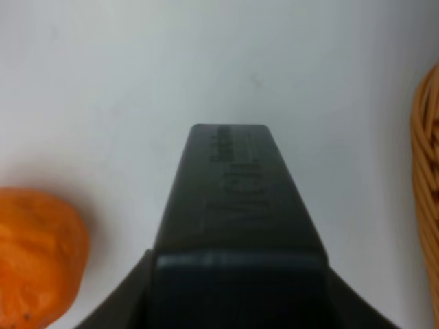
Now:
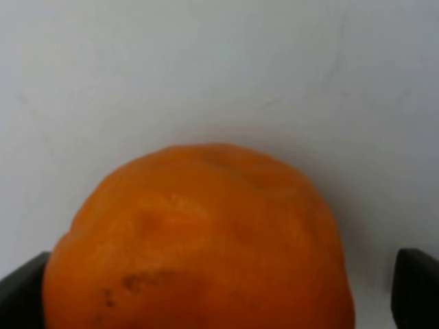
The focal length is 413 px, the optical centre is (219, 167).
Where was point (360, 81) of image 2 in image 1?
[118, 170]
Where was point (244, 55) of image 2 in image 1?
[59, 144]
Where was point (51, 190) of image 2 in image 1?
out of view
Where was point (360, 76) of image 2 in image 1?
[118, 167]
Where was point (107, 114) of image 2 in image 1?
out of view
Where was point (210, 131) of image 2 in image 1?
[35, 178]
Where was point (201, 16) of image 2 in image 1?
[38, 119]
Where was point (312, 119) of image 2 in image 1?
[92, 183]
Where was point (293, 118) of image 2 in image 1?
[82, 180]
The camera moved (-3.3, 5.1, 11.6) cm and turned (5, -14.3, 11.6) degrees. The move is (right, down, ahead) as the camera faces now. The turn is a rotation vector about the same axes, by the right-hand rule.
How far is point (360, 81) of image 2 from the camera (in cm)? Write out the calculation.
Same point in image 1: (118, 170)
Lens distortion: small
Without the rotation = (118, 170) rotated by (-5, 14.3, -11.6) degrees = (228, 215)
Parallax in y = 215 − 81 = 134 px
Pixels from centre = 215 − 167 = 48 px
Depth = (focal length × move down − pixels from centre × move ahead) / parallax = (413 × 5.1 − 48 × 11.6) / 134 = (2106.3 − 556.8) / 134 = 1549.5 / 134 = 11.6 cm
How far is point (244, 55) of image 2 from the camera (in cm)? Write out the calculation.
Same point in image 1: (59, 144)
Lens distortion: small
Without the rotation = (59, 144) rotated by (-5, 14.3, -11.6) degrees = (171, 201)
Parallax in y = 201 − 55 = 146 px
Pixels from centre = 201 − 167 = 34 px
Depth = (focal length × move down − pixels from centre × move ahead) / parallax = (413 × 5.1 − 34 × 11.6) / 146 = (2106.3 − 394.4) / 146 = 1711.9 / 146 = 11.7 cm
